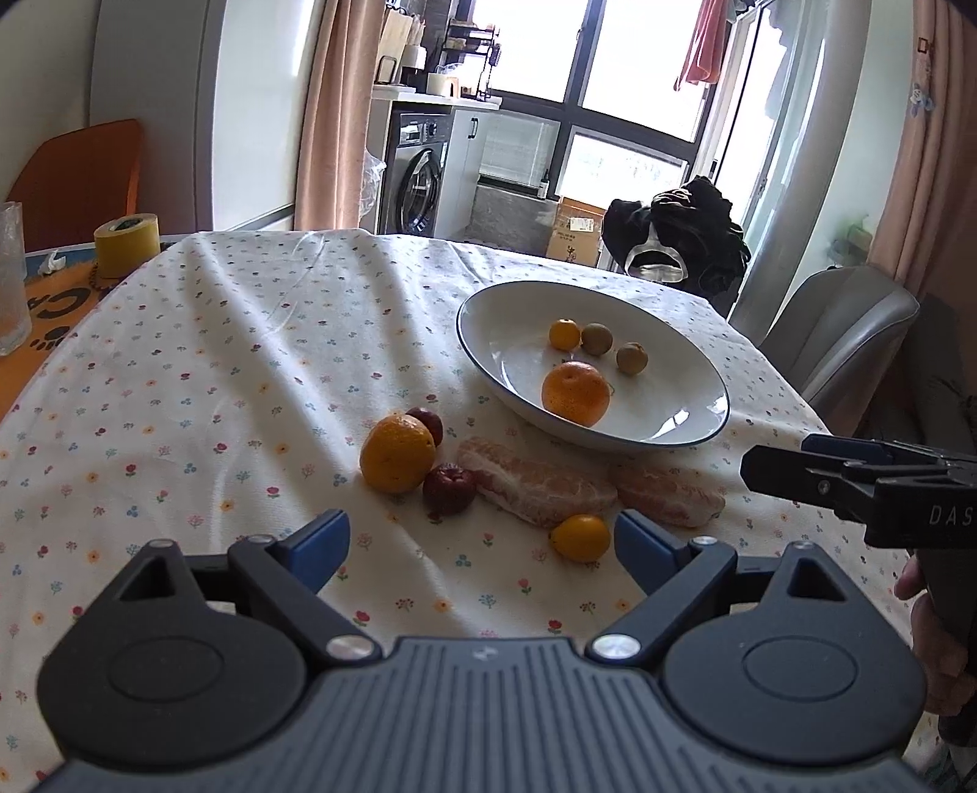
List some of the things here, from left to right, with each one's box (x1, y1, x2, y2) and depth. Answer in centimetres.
yellow tape roll: [94, 214, 161, 281]; 33.9 cm
orange fruit: [360, 413, 436, 494]; 21.0 cm
washing machine: [379, 109, 452, 237]; 163.7 cm
dark red fruit: [406, 407, 443, 447]; 25.0 cm
dark red fruit: [422, 464, 476, 516]; 21.6 cm
white bowl: [456, 281, 729, 453]; 33.1 cm
pinkish sausage: [457, 437, 617, 529]; 22.3 cm
orange fruit: [542, 361, 611, 427]; 26.8 cm
orange fruit: [548, 319, 581, 352]; 35.6 cm
orange fruit: [549, 514, 611, 563]; 20.9 cm
small brown ball: [581, 323, 614, 356]; 36.1 cm
black bag: [602, 176, 751, 306]; 109.8 cm
pinkish sausage: [609, 464, 725, 528]; 23.8 cm
small brown ball: [616, 342, 648, 376]; 34.7 cm
gray chair: [760, 265, 919, 435]; 90.6 cm

